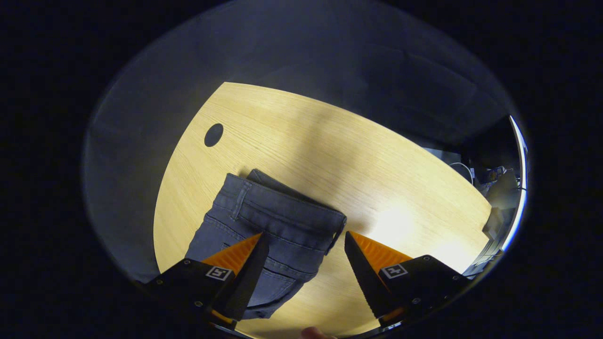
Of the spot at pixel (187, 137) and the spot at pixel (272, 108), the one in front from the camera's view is the spot at pixel (272, 108).
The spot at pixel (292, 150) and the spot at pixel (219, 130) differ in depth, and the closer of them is the spot at pixel (292, 150).
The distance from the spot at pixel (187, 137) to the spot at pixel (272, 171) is 11.1 inches.
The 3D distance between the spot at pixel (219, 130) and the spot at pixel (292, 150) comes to 6.7 inches.
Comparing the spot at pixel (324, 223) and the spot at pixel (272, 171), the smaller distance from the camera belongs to the spot at pixel (324, 223).
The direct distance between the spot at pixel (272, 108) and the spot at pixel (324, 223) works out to 8.6 inches.
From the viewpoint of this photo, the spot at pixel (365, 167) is 7.1 inches away.
